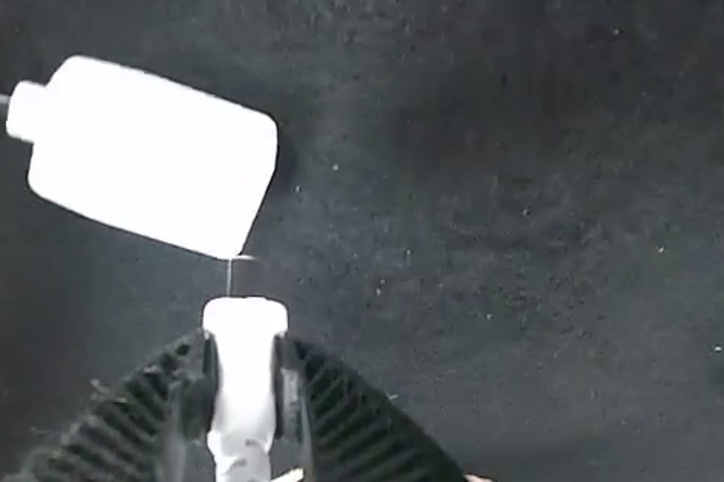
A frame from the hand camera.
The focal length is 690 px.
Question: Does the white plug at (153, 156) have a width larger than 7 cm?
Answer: no

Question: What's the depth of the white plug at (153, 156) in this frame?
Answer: 14.5 cm

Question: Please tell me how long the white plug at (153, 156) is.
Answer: 5.6 cm

